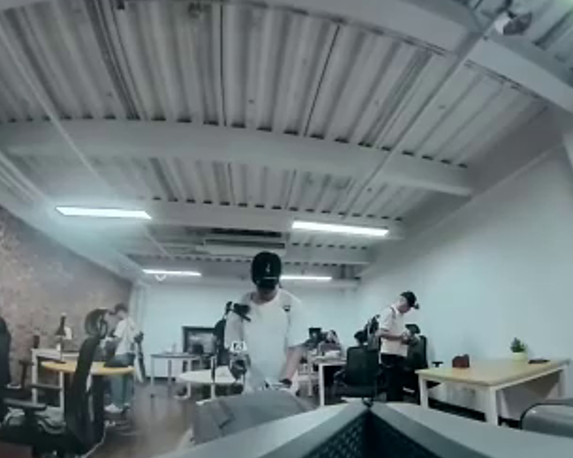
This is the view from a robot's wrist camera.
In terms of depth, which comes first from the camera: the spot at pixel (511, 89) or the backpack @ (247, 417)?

The backpack @ (247, 417).

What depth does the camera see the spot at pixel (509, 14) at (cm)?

91.5cm.

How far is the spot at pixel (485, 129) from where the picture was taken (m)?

2.333m.

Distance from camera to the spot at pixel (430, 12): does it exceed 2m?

Nope.

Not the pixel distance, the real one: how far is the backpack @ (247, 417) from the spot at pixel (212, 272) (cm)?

581.1cm.

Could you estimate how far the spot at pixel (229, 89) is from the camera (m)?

2.341m.

